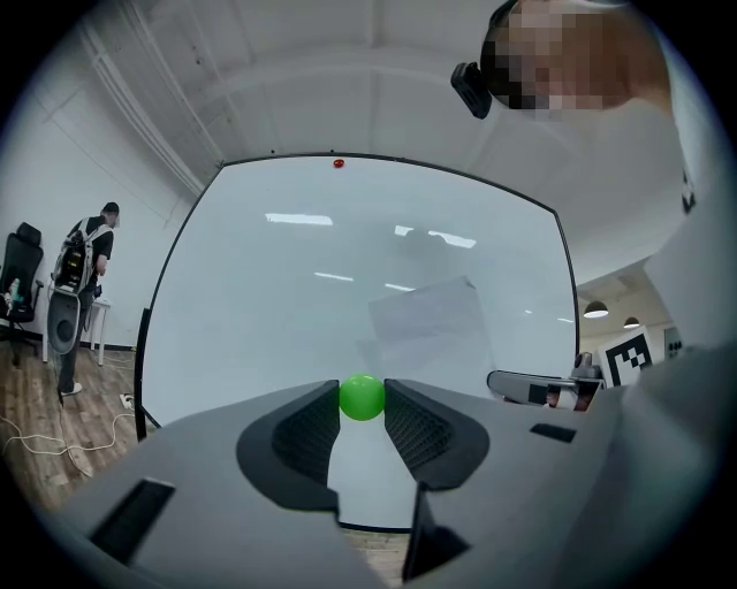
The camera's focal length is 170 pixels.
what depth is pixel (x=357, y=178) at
Around 379 millimetres
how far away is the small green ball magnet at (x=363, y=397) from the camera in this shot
Around 103 millimetres
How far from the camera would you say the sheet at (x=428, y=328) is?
Around 290 millimetres
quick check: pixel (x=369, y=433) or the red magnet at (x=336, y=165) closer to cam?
Pixel (x=369, y=433)
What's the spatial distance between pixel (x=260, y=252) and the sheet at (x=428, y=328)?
Around 371 millimetres
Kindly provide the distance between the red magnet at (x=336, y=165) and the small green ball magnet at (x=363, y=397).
Around 512 millimetres
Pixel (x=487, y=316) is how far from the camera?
Around 293 millimetres
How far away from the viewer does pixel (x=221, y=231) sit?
Around 353 millimetres
